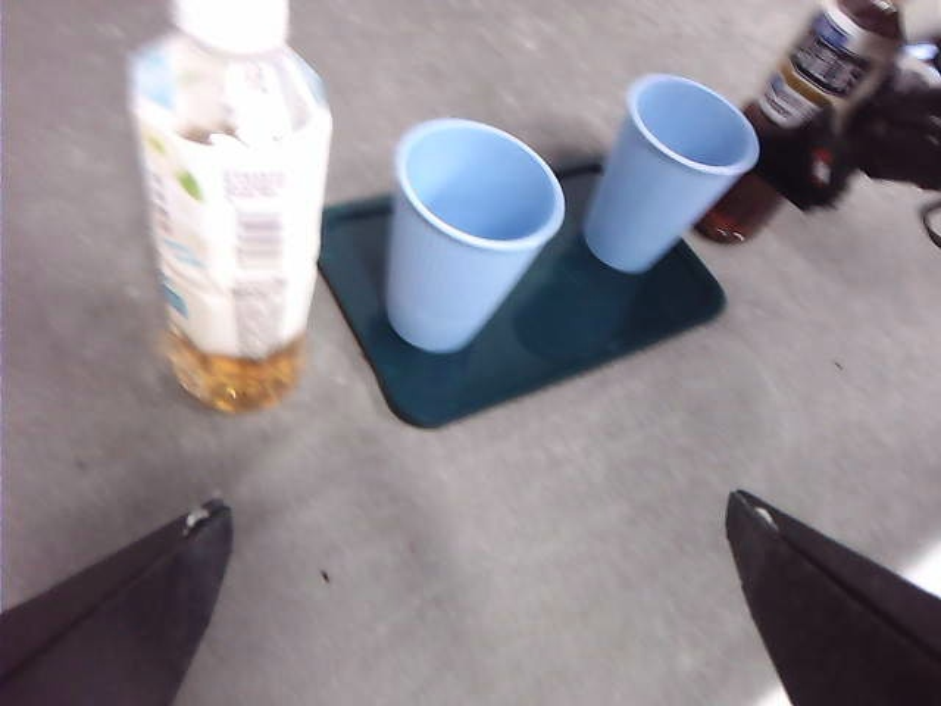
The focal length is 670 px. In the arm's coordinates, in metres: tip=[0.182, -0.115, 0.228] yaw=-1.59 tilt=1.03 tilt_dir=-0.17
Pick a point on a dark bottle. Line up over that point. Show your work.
Dark bottle: at (838, 62)
Spot straight below the gripper: below the picture
Gap right in the picture ≈ 0.238 m
Gap up in the picture ≈ 0.341 m
Picture right, in the arm's axes = (cos(yaw), sin(yaw)) = (cos(-1.59), sin(-1.59)) = (-0.019, -1.000)
Picture up, in the arm's axes = (-sin(yaw), cos(yaw)) = (1.000, -0.019)
Move = gap right × picture right + gap up × picture up = 0.238 × (-0.019, -1.000) + 0.341 × (1.000, -0.019) = (0.336, -0.244) m
Goal = tip + move = (0.182, -0.115) + (0.336, -0.244) = (0.518, -0.359) m
Distance to move = √(0.336² + (-0.244)²) = 0.415 m
Lined up before moving (within 0.02 m)? 0.415 ≥ 0.02, so no
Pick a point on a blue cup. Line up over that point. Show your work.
Blue cup: at (641, 216)
Spot straight below the gripper: below the picture
Gap right in the picture ≈ 0.141 m
Gap up in the picture ≈ 0.279 m
Picture right, in the arm's axes = (cos(yaw), sin(yaw)) = (cos(-1.59), sin(-1.59)) = (-0.019, -1.000)
Picture up, in the arm's axes = (-sin(yaw), cos(yaw)) = (1.000, -0.019)
Move = gap right × picture right + gap up × picture up = 0.141 × (-0.019, -1.000) + 0.279 × (1.000, -0.019) = (0.276, -0.146) m
Goal = tip + move = (0.182, -0.115) + (0.276, -0.146) = (0.458, -0.261) m
Distance to move = √(0.276² + (-0.146)²) = 0.312 m
Lined up before moving (within 0.02 m)? 0.312 ≥ 0.02, so no
